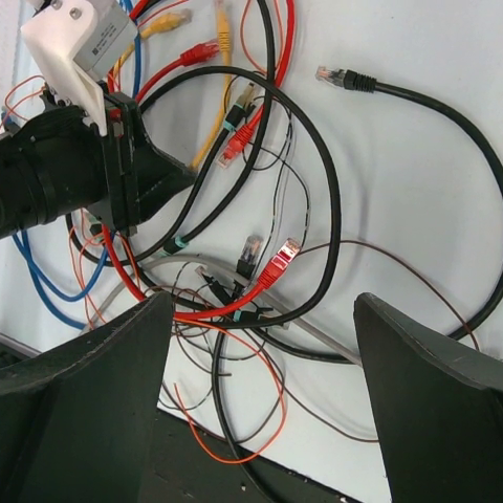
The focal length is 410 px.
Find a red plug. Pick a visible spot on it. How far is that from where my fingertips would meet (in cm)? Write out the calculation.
Where the fingertips would meet: pixel (262, 300), depth ≈ 14.9 cm
Red plug: pixel (205, 51), depth ≈ 35.8 cm
Forward = object depth − fingertip depth = 35.8 − 14.9 = 20.9 cm
Right of the fingertips ≈ -5.1 cm
Down from the fingertips ≈ -19.4 cm
Straight-line distance = √(forward² + right² + down²) = √(20.9² + (-5.1)² + (-19.4)²) = 29.0 cm
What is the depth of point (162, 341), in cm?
13.6
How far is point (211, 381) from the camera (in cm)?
36.7
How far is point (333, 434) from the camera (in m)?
0.31
